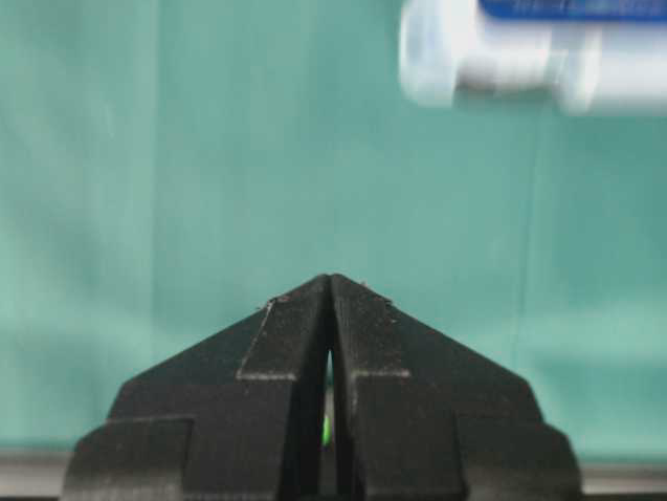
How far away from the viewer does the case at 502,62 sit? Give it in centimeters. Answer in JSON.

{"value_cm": 40.7}

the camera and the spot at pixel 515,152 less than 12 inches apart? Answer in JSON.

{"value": false}

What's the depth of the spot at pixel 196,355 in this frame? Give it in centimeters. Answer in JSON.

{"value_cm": 9.9}

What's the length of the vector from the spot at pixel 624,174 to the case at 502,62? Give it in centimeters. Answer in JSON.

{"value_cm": 10.8}

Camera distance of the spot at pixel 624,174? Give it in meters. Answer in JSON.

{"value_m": 0.432}

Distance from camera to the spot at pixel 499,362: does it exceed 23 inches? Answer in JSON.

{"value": false}

